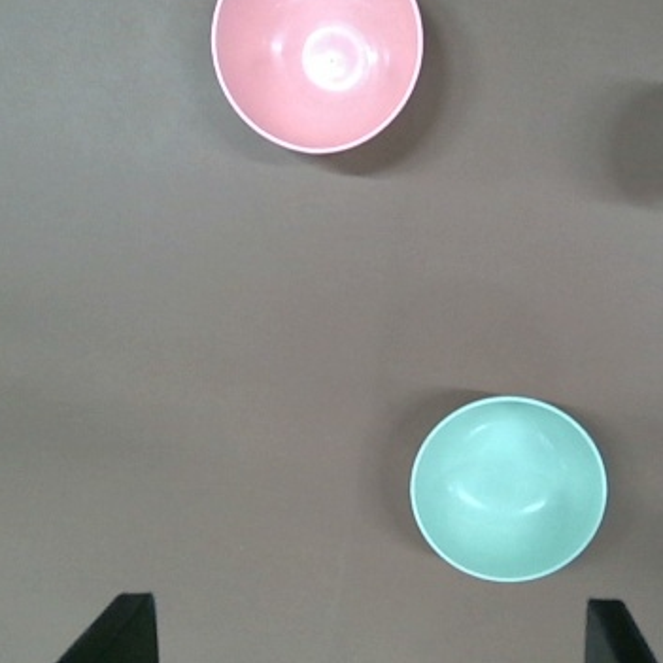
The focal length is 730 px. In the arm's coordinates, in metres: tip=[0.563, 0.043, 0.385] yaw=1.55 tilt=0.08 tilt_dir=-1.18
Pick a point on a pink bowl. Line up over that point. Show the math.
Pink bowl: at (318, 16)
Spot straight below the gripper: (442, 352)
Offset right in the image ≈ -0.082 m
Offset up in the image ≈ 0.235 m
Image right, in the arm's axes = (cos(yaw), sin(yaw)) = (cos(1.55), sin(1.55)) = (0.021, 1.000)
Image up, in the arm's axes = (-sin(yaw), cos(yaw)) = (-1.000, 0.021)
Move = offset right · image right + offset up · image up = -0.082 · (0.021, 1.000) + 0.235 · (-1.000, 0.021) = (-0.237, -0.077) m
Target = tip + move = (0.563, 0.043) + (-0.237, -0.077) = (0.326, -0.034) m
Distance to move = √((-0.237)² + (-0.077)²) = 0.249 m
Already lined up (within 0.02 m)? 0.249 ≥ 0.02, so no
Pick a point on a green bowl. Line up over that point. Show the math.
Green bowl: at (507, 488)
Spot straight below the gripper: (442, 352)
Offset right in the image ≈ 0.048 m
Offset up in the image ≈ -0.104 m
Image right, in the arm's axes = (cos(yaw), sin(yaw)) = (cos(1.55), sin(1.55)) = (0.021, 1.000)
Image up, in the arm's axes = (-sin(yaw), cos(yaw)) = (-1.000, 0.021)
Move = offset right · image right + offset up · image up = 0.048 · (0.021, 1.000) + (-0.104) · (-1.000, 0.021) = (0.105, 0.046) m
Target = tip + move = (0.563, 0.043) + (0.105, 0.046) = (0.668, 0.089) m
Distance to move = √(0.105² + 0.046²) = 0.115 m
Already lined up (within 0.02 m)? 0.115 ≥ 0.02, so no
